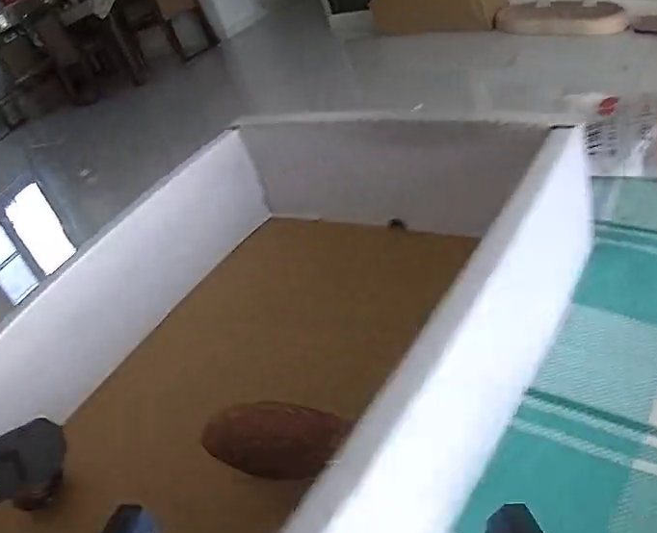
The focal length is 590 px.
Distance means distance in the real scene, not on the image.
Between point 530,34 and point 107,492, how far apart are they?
2.575 m

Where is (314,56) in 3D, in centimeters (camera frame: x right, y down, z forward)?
(-7.0, -112.5, 302.2)

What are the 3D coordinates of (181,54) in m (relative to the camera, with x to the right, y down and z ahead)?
(-1.043, -1.571, 4.043)

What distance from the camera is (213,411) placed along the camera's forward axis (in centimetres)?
37.7

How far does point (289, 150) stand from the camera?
1.635 feet

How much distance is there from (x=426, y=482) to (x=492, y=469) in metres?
0.072

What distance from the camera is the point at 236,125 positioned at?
1.703 feet

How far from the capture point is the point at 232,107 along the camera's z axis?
276.9cm

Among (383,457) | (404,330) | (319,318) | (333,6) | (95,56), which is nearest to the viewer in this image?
(383,457)

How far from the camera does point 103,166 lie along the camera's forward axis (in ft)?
9.034

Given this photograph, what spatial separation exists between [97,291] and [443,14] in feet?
8.457

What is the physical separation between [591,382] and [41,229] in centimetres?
251.3

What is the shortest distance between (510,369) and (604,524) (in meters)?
0.093

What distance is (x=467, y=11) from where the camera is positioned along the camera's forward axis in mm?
2512

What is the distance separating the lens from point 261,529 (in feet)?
0.951

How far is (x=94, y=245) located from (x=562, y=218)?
12.84 inches

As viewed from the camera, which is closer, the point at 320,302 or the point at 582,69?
the point at 320,302

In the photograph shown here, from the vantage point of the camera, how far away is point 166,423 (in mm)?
379

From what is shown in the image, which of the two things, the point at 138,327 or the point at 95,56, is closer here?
the point at 138,327

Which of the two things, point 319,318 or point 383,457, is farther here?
point 319,318

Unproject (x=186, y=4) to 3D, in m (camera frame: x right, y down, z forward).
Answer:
(-0.998, -1.931, 3.925)

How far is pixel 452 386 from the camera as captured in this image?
0.768ft

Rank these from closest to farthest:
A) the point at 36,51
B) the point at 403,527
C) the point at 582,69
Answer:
the point at 403,527 < the point at 582,69 < the point at 36,51
